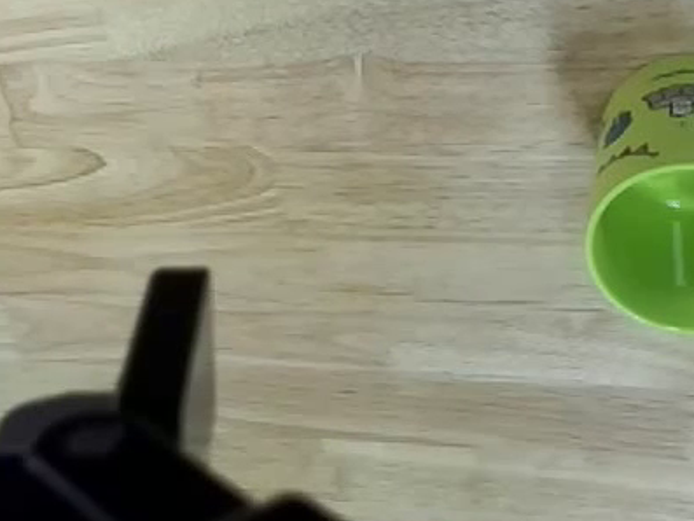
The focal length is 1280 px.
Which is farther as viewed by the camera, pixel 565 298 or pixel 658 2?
pixel 565 298

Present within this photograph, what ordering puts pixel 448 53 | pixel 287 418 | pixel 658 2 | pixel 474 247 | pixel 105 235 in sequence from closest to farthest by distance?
pixel 658 2
pixel 448 53
pixel 474 247
pixel 105 235
pixel 287 418

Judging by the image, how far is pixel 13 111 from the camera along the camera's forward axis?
0.677 m

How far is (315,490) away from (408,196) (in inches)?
9.23

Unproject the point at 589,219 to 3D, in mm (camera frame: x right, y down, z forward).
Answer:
(98, -17, 522)

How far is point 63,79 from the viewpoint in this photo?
2.156 feet

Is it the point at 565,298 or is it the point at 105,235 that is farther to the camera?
the point at 105,235

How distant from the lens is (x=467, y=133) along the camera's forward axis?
0.623 metres

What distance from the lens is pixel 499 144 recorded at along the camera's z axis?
2.044ft

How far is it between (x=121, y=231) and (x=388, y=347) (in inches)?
6.37

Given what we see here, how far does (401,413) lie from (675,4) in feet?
0.971

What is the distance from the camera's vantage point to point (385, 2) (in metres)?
0.590

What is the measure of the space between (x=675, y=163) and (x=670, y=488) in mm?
292

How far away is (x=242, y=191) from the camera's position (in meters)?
0.675

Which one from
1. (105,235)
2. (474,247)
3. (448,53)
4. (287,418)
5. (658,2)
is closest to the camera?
(658,2)

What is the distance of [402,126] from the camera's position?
24.78 inches

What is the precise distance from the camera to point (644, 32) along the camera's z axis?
0.571 m

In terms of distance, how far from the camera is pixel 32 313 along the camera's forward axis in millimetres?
764

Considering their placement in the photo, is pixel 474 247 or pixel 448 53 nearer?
pixel 448 53

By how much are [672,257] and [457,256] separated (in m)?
0.125

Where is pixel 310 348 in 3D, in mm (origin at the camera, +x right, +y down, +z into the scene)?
(-21, 49, 732)

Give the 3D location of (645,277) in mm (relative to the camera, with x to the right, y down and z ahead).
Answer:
(130, 7, 565)

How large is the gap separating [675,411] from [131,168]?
0.320m
